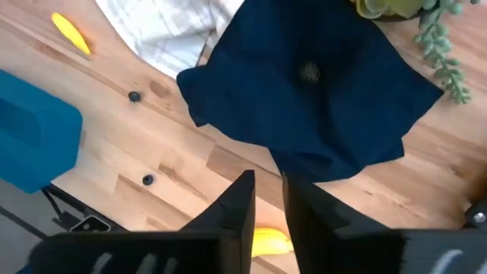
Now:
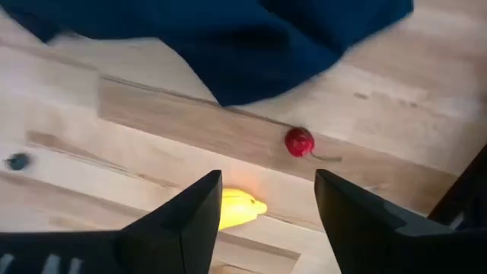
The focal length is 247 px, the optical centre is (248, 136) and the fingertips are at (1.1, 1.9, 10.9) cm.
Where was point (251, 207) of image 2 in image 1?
[285, 244]
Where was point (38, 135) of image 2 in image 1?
[165, 167]
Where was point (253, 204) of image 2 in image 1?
[287, 242]
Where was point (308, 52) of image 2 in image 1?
[342, 167]
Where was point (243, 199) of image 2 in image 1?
[281, 238]
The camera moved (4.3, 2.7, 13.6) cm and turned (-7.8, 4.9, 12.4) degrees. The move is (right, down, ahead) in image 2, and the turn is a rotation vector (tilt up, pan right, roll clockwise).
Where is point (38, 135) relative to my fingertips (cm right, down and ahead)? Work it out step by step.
Match in image 1: (165, 167)
Lens distortion: small
With the camera's turn undone = (165, 167) rotated by (7.8, -4.9, -12.4) degrees = (147, 154)
Disparity in x = 147 - 38 = 109 px
Pixels from centre = 147 - 248 = -101 px
Depth = (focal length * move right - pixels from centre * move ahead) / disparity = (247 * 4.3 - (-101) * 13.6) / 109 = (1062.1 - (-1373.6)) / 109 = 2435.7 / 109 = 22.3 cm
Right of the camera ~ -19.3 cm
Down from the camera ~ -0.2 cm
From the fingertips = (right, down, depth) - fingertips = (-19.3, -0.2, 22.3) - (1.1, 1.9, 10.9) = (-20.4, -2.1, 11.4) cm
Would the fingertips close on that exact spot? no
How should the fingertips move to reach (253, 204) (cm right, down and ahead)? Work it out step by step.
Match in image 1: (287, 242)
Lens distortion: small
With the camera's turn undone = (287, 242) rotated by (7.8, -4.9, -12.4) degrees = (282, 195)
Disparity in x = 282 - 253 = 29 px
Pixels from centre = 282 - 248 = 34 px
Depth = (focal length * move right - pixels from centre * move ahead) / disparity = (247 * 4.3 - 34 * 13.6) / 29 = (1062.1 - 462.4) / 29 = 599.7 / 29 = 20.7 cm
Right of the camera = (x - centre x) * depth / focal length = (253 - 248) * 20.7 / 247 = 0.4 cm
Down from the camera = (y - centre y) * depth / focal length = (204 - 136) * 20.7 / 247 = 5.7 cm
From the fingertips = (right, down, depth) - fingertips = (0.4, 5.7, 20.7) - (1.1, 1.9, 10.9) = (-0.7, 3.8, 9.8) cm
Would the fingertips close on that exact spot? no
